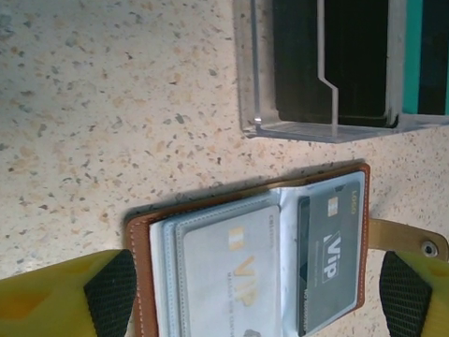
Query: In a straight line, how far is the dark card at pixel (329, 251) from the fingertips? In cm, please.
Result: 13.7 cm.
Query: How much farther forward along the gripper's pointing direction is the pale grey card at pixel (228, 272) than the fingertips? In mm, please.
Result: 58 mm.
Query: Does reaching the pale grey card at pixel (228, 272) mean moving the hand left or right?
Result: Left.
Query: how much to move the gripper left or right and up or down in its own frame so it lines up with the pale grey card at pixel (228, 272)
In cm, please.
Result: Left: 1.4 cm, down: 6.5 cm.
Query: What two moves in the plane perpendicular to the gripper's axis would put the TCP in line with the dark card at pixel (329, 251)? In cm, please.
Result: Right: 4.3 cm, down: 8.8 cm.
